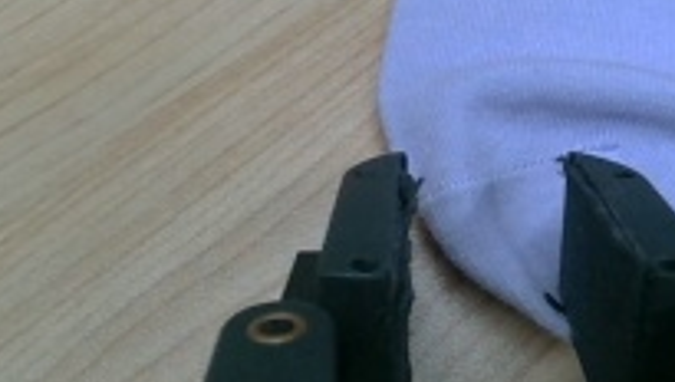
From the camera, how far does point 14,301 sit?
11.3cm

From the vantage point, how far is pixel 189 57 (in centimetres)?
13.1

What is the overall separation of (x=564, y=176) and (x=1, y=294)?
3.36 inches

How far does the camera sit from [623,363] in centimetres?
7.3

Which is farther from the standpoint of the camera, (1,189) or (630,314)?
(1,189)

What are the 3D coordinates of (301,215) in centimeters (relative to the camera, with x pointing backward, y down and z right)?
(-11.7, 0.4, -0.5)

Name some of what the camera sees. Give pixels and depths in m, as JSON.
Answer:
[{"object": "pale wooden desk", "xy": [14, 27], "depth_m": 0.135}]

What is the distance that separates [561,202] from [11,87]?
9.5 centimetres

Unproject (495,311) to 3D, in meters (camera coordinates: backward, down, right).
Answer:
(-0.101, 0.017, 0.023)

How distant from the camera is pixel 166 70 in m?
0.13

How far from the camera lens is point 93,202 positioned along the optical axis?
0.392ft

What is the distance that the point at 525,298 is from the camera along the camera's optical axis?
0.322 ft

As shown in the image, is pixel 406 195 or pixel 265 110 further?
pixel 265 110

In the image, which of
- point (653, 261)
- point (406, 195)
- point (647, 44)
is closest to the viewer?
point (653, 261)

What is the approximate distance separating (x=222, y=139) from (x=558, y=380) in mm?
67

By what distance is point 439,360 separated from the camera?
106mm

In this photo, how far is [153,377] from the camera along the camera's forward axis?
0.11 meters

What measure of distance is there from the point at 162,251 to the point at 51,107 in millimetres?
35
